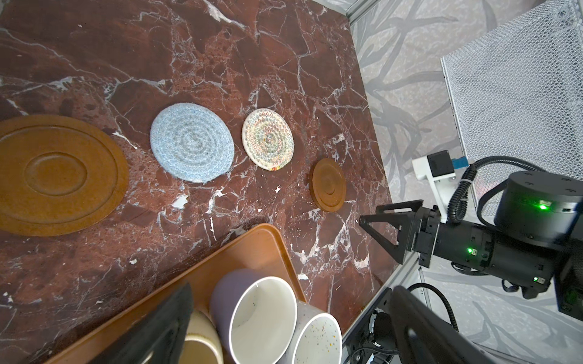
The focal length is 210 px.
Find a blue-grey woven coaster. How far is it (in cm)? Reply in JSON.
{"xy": [191, 139], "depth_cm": 28.1}
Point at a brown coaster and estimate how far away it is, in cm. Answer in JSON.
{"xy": [63, 164], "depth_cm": 20.3}
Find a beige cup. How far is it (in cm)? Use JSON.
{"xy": [201, 349], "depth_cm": 18.3}
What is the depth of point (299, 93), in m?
0.44
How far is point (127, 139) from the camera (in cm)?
24.3
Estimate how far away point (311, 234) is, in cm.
40.5
